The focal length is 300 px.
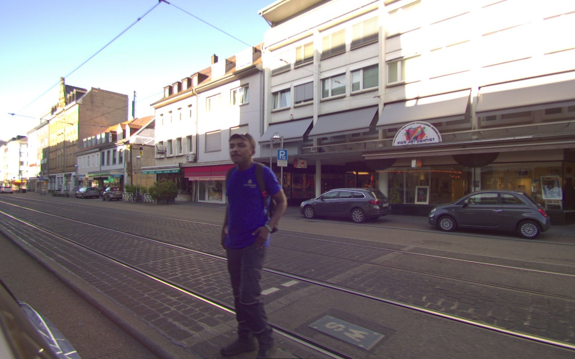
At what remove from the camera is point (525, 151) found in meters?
12.5

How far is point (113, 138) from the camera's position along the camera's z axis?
1807 inches

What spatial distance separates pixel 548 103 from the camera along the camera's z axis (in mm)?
11343

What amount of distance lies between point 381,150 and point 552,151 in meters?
6.50

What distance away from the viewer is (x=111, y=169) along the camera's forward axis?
141 feet

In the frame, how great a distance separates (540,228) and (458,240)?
2489 mm

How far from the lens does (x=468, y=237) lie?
9424mm

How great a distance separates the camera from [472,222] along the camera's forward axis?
10.1 m

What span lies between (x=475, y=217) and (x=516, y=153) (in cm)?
484

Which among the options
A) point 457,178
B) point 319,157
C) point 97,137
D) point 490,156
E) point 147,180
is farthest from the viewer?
point 97,137

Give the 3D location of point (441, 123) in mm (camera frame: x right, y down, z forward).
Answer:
(8030, -2715, 15132)

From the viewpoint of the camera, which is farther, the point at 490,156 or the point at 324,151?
the point at 324,151

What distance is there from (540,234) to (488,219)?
1356 millimetres

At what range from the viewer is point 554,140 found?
10807 millimetres

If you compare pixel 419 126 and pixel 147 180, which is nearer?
pixel 419 126

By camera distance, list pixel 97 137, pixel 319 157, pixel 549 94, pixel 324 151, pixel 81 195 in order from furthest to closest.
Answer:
pixel 97 137 > pixel 81 195 > pixel 324 151 > pixel 319 157 > pixel 549 94

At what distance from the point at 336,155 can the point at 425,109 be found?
5008 millimetres

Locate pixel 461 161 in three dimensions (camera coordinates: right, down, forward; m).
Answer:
(8.21, -0.77, 13.78)

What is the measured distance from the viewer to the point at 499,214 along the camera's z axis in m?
9.69

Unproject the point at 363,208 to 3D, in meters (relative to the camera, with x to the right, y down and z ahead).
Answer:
(3.45, 1.28, 12.86)

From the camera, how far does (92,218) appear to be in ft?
46.4

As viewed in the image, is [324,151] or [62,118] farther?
[62,118]

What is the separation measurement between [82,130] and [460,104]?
61.2m
